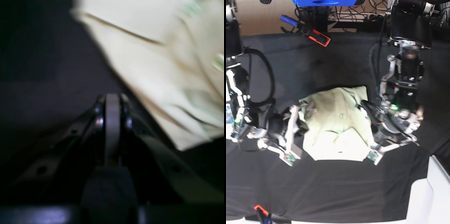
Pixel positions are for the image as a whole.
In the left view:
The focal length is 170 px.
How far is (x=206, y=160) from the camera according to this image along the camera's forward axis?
201 millimetres

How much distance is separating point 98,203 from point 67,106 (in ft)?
0.535

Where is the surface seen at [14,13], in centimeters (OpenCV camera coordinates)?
(-14.3, -14.6, 24.9)

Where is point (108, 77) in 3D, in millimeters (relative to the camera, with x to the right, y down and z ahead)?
(-4, -45, 220)

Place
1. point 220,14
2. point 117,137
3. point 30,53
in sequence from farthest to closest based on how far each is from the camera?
point 30,53, point 220,14, point 117,137

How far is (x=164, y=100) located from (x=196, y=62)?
5.1 cm

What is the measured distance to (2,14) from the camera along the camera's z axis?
10.11 inches

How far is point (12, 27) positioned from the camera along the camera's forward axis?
25.6cm

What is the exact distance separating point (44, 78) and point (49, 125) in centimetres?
7.3

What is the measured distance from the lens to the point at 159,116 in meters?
0.203

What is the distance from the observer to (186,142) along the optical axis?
201mm

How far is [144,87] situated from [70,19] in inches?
5.17

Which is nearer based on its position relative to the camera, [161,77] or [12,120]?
[161,77]

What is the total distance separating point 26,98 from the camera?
27.5cm

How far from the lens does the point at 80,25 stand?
21.7 cm

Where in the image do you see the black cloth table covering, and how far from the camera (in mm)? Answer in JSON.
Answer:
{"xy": [26, 102], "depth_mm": 277}

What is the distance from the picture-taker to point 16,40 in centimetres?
25.8

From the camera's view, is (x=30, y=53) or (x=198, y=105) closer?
(x=198, y=105)
